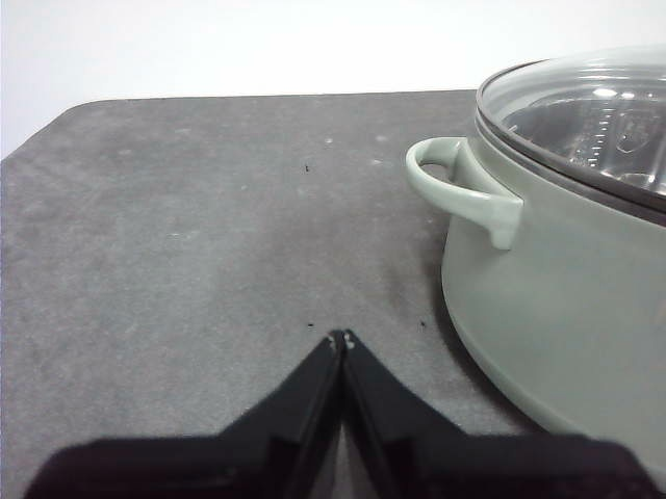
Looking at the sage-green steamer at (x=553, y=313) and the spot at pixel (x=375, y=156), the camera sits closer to the sage-green steamer at (x=553, y=313).
